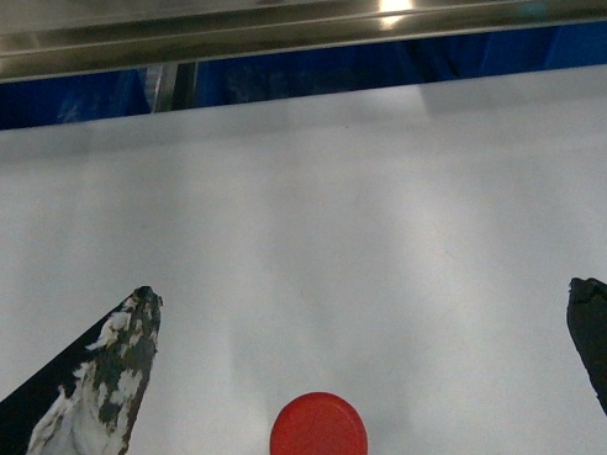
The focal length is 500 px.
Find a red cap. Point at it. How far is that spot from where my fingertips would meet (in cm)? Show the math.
Where the fingertips would meet: pixel (366, 302), depth ~ 10.0 cm
Red cap: pixel (320, 435), depth ~ 19.0 cm
Ahead = object depth - fingertip depth = 19.0 - 10.0 = 9.0 cm
Right of the fingertips ~ -1.0 cm
Down from the fingertips ~ 7.2 cm
Distance = sqrt(ahead**2 + right**2 + down**2) = sqrt(9.0**2 + (-1.0)**2 + 7.2**2) = 11.6 cm
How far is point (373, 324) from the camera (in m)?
0.293
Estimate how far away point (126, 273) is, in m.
0.314
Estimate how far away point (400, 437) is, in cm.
25.9
